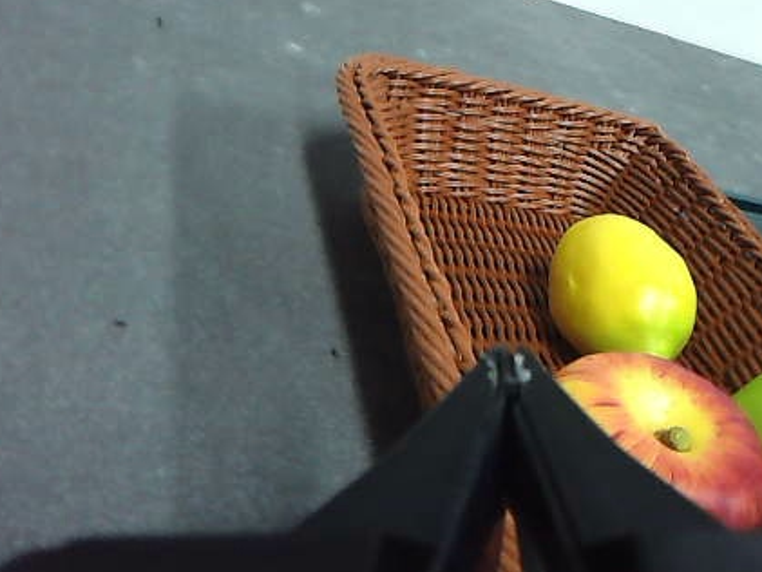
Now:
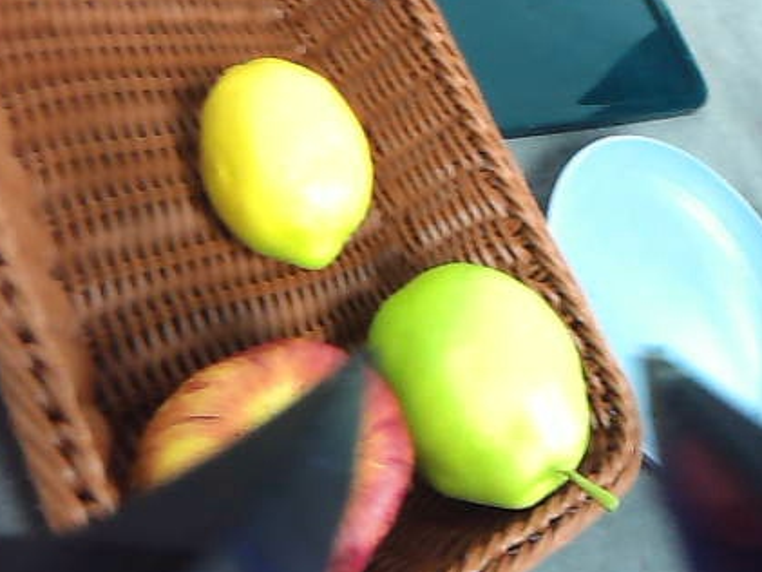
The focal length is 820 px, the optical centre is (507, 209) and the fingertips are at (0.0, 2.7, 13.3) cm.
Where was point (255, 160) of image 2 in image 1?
[599, 266]
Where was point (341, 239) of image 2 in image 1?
[672, 344]
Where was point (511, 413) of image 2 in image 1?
out of view
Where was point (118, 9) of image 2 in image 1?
[486, 216]
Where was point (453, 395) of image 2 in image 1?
out of view
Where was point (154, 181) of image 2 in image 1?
[510, 316]
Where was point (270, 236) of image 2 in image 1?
[611, 328]
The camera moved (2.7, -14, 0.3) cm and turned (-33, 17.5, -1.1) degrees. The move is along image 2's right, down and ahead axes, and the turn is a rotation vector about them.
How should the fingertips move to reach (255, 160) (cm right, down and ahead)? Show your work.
Same point in image 1: (599, 266)
Lens distortion: small
Without the rotation = (599, 266) rotated by (33, -17.5, 1.1) degrees = (337, -254)
Disparity in y = -254 − 160 = -414 px
Pixels from centre = -254 − 209 = -463 px
Depth = (focal length × move down − pixels from centre × move ahead) ÷ disparity = (820 × (-14) − (-463) × 0.3) ÷ (-414) = (-11480 − (-138.9)) ÷ (-414) = -11341.1 ÷ (-414) = 27.4 cm
Right of the camera = (x − centre x) × depth ÷ focal length = (255 − 507) × 27.4 ÷ 820 = -8.4 cm
Down from the camera = (y − centre y) × depth ÷ focal length = (160 − 209) × 27.4 ÷ 820 = -1.6 cm
From the fingertips = (right, down, depth) − fingertips = (-8.4, -1.6, 27.4) − (0.0, 2.7, 13.3) = (-8.4, -4.3, 14.1) cm
Would closing now pinch that exact spot? no
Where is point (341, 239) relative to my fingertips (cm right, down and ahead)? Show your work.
Same point in image 1: (672, 344)
Lens distortion: small
Without the rotation = (672, 344) rotated by (33, -17.5, 1.1) degrees = (417, -152)
Disparity in y = -152 − 239 = -391 px
Pixels from centre = -152 − 209 = -361 px
Depth = (focal length × move down − pixels from centre × move ahead) ÷ disparity = (820 × (-14) − (-361) × 0.3) ÷ (-391) = (-11480 − (-108.3)) ÷ (-391) = -11371.7 ÷ (-391) = 29.1 cm
Right of the camera = (x − centre x) × depth ÷ focal length = (341 − 507) × 29.1 ÷ 820 = -5.9 cm
Down from the camera = (y − centre y) × depth ÷ focal length = (239 − 209) × 29.1 ÷ 820 = 1.1 cm
From the fingertips = (right, down, depth) − fingertips = (-5.9, 1.1, 29.1) − (0.0, 2.7, 13.3) = (-5.9, -1.6, 15.8) cm
Would closing now pinch that exact spot? no
